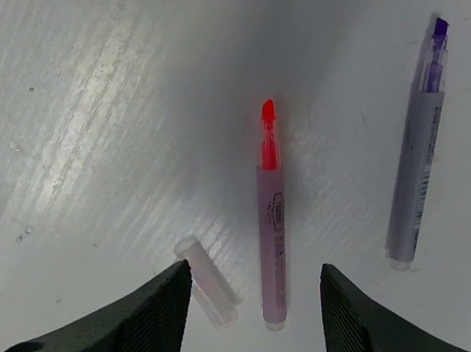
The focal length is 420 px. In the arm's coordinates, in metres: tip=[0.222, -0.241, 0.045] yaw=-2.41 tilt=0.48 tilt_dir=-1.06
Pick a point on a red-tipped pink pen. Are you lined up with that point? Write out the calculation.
Red-tipped pink pen: pixel (269, 171)
Spot straight below the gripper: (247, 224)
Offset right in the image ~ 0.009 m
Offset up in the image ~ 0.025 m
Image right, in the arm's axes = (cos(yaw), sin(yaw)) = (cos(-2.41), sin(-2.41)) = (-0.744, -0.668)
Image up, in the arm's axes = (-sin(yaw), cos(yaw)) = (0.668, -0.744)
Move = offset right * image right + offset up * image up = 0.009 * (-0.744, -0.668) + 0.025 * (0.668, -0.744) = (0.010, -0.025) m
Goal = tip + move = (0.222, -0.241) + (0.010, -0.025) = (0.232, -0.266) m
Length of the move = sqrt(0.010**2 + (-0.025)**2) = 0.027 m
Lined up (within 0.02 m)? 0.027 >= 0.02, so no
